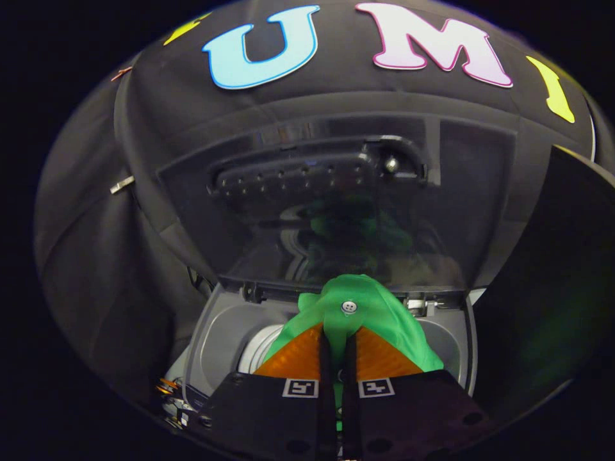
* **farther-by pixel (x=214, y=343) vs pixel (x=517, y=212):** 13 cm
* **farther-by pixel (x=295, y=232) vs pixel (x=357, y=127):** 7 cm
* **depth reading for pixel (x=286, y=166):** 15 cm
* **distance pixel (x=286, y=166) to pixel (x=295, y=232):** 7 cm
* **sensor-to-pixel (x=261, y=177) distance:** 16 cm
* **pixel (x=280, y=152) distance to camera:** 15 cm
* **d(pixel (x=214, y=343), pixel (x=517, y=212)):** 43 cm
